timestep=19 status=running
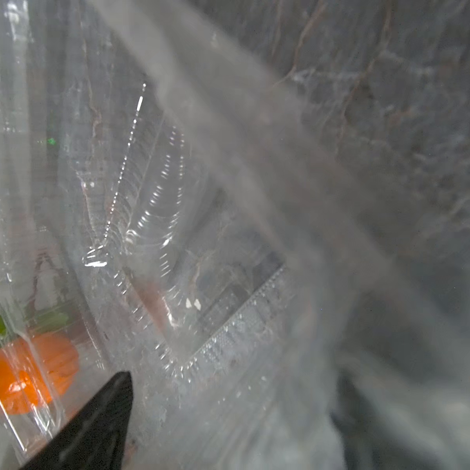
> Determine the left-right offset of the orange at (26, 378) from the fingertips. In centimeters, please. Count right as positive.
-15.1
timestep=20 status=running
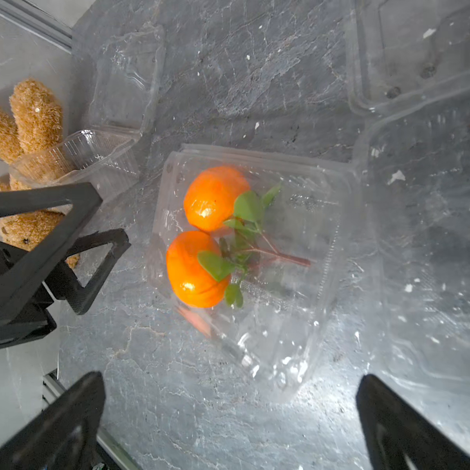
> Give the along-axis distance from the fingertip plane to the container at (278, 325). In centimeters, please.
11.6
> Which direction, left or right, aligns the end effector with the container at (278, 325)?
right
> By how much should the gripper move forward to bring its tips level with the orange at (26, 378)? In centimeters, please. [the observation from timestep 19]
6.3
